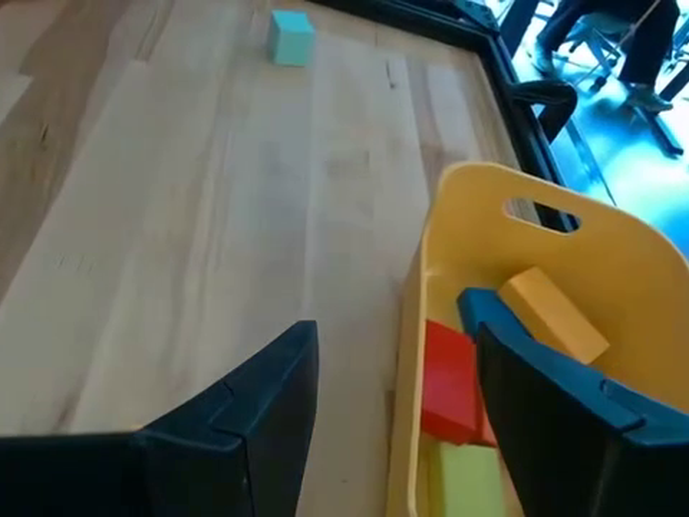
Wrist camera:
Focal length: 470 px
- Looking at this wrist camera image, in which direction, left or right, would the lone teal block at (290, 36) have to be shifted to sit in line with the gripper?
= right
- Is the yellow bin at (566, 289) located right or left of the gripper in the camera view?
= right
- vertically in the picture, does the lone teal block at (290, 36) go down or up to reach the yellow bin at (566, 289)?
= down
